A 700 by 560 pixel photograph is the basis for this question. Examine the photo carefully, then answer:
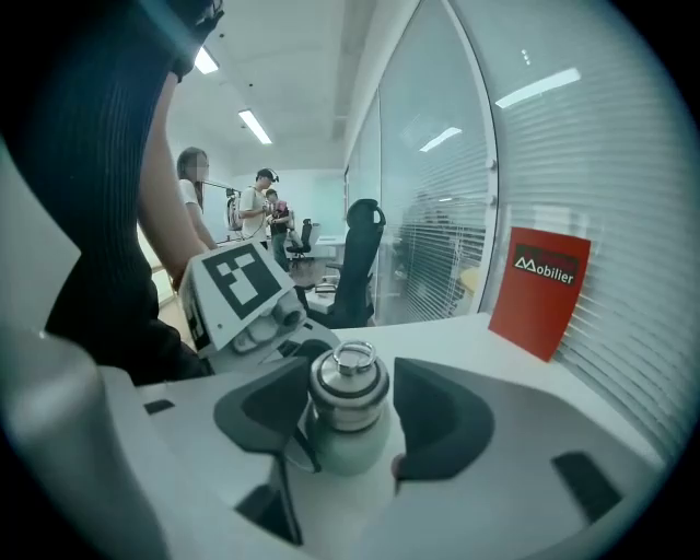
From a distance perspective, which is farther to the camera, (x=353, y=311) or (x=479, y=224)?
(x=353, y=311)

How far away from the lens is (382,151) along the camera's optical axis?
1202 millimetres

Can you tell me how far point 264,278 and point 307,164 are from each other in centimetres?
447.5

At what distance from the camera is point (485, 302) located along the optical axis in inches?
16.88

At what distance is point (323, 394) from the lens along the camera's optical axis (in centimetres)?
8.8

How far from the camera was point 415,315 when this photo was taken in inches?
36.43

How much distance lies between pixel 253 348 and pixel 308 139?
4673mm

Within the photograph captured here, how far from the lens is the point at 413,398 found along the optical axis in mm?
83

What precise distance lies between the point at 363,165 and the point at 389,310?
177.6 centimetres

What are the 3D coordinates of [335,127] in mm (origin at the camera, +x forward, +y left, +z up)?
(3004, 312, 3417)

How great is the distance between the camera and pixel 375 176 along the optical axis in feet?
4.669

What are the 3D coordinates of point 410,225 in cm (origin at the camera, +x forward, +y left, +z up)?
(90.9, -36.1, 29.8)

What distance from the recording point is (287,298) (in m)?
0.145

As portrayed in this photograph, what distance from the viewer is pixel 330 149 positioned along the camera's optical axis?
3.458m

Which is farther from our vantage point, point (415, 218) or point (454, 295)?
point (415, 218)

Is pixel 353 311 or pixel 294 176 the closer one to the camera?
pixel 353 311

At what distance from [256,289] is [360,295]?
2.968 ft
